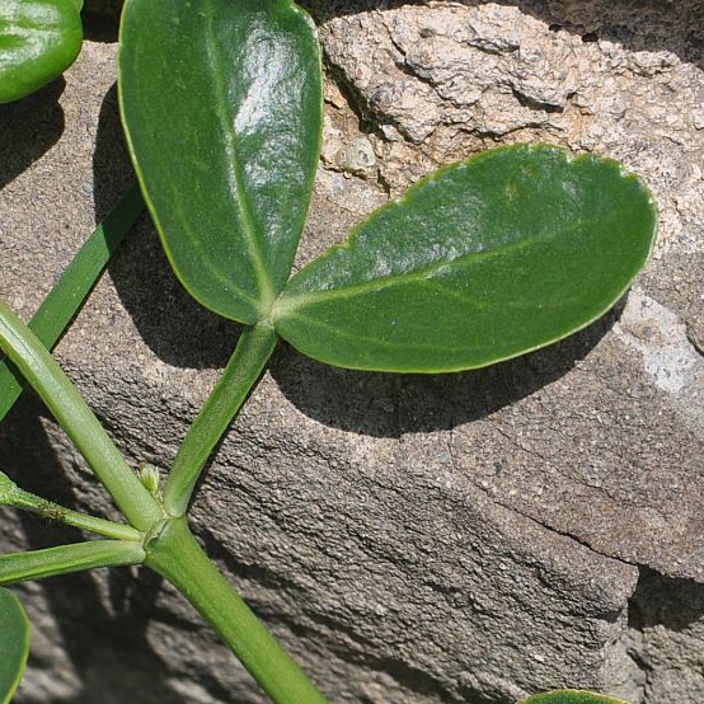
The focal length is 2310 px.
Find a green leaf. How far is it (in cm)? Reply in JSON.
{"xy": [475, 264], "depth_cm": 17.9}
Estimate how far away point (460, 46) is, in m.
0.18
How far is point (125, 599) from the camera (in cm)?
21.0
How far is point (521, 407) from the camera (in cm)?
18.4
